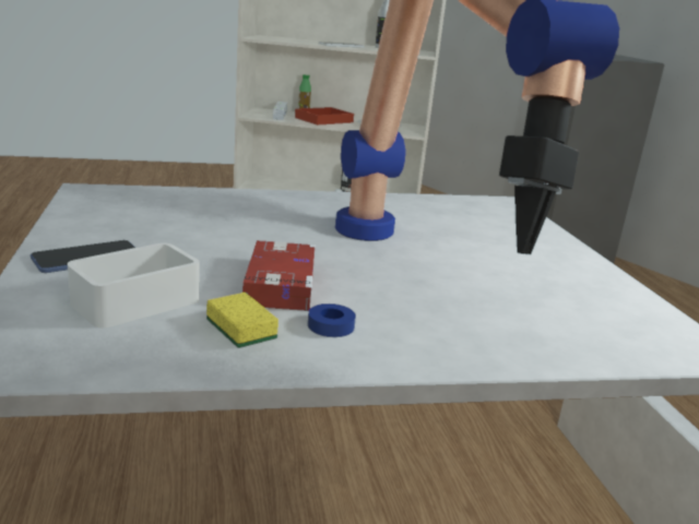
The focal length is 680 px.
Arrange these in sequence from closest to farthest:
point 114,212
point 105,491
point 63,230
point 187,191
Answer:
point 63,230 → point 114,212 → point 187,191 → point 105,491

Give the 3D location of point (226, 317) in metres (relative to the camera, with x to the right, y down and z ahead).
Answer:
(-0.155, 0.069, 0.851)

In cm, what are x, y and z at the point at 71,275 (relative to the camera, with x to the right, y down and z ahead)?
(-36.2, 1.8, 87.6)

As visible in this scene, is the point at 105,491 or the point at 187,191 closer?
the point at 187,191

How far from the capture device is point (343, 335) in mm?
891

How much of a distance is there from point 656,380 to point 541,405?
169.5 cm

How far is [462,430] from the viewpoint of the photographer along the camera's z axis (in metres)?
2.303

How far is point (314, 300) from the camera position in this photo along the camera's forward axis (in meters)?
0.985

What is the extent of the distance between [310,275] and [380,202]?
1.046 ft

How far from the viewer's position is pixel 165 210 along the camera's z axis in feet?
4.270

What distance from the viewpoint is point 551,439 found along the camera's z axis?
7.564 feet

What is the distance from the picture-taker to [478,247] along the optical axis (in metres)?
1.266

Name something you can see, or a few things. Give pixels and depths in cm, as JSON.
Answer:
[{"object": "bin", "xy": [133, 290], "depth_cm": 86.5}, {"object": "sponge", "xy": [241, 320], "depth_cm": 84.5}, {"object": "phone", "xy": [66, 254], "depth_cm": 103.7}]

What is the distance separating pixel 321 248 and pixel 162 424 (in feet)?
4.142

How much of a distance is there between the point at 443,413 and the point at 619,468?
0.599m

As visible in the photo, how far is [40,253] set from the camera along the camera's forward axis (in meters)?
1.032

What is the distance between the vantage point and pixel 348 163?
3.996 feet

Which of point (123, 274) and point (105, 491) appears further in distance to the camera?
point (105, 491)
